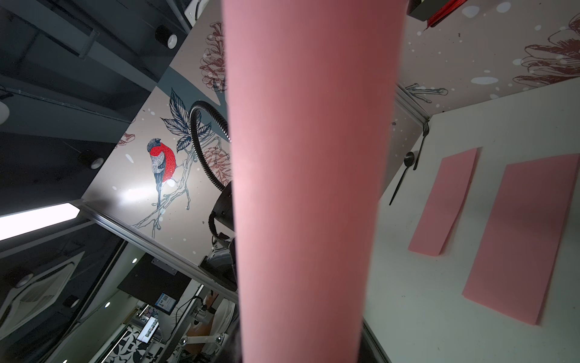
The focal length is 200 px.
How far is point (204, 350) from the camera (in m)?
0.07
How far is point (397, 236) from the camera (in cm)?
62.7
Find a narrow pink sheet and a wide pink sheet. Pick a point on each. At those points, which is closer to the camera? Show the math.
Narrow pink sheet: at (442, 200), depth ≈ 55.9 cm
Wide pink sheet: at (520, 239), depth ≈ 37.2 cm
Comparison: 37.2 < 55.9
Answer: wide pink sheet
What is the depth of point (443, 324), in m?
0.40
